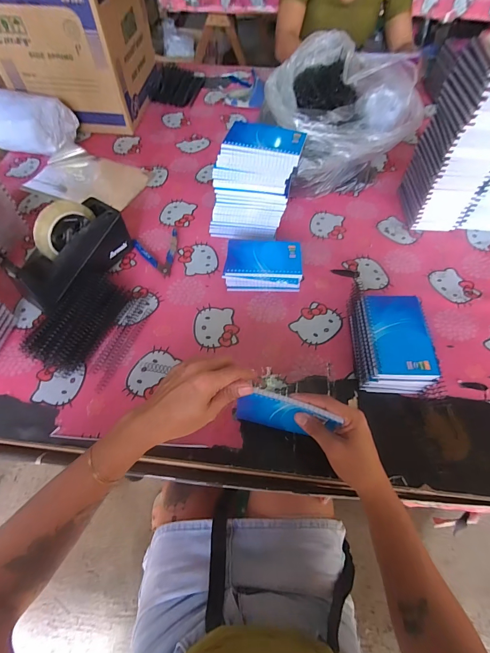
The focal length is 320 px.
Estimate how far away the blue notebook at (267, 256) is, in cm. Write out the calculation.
Opposite edges: (226, 258), (301, 259)
Real size parallel to the image plane ≈ 13.3 cm
Size in pixels = √((301 − 226)² + (259 − 258)²) = 75 px
Depth = focal length × real size / size in pixels = 320 × 13.3 / 75 = 56.7 cm
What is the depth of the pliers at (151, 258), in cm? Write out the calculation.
Opposite edges: (132, 239), (169, 275)
Real size parallel to the image plane ≈ 9.7 cm
Size in pixels = √((169 − 132)² + (275 − 239)²) = 52 px
Depth = focal length × real size / size in pixels = 320 × 9.7 / 52 = 59.7 cm
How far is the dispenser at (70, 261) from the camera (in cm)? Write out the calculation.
Opposite edges: (18, 286), (119, 213)
Real size parallel to the image plane ≈ 21.3 cm
Size in pixels = √((119 − 18)² + (286 − 213)²) = 125 px
Depth = focal length × real size / size in pixels = 320 × 21.3 / 125 = 54.5 cm
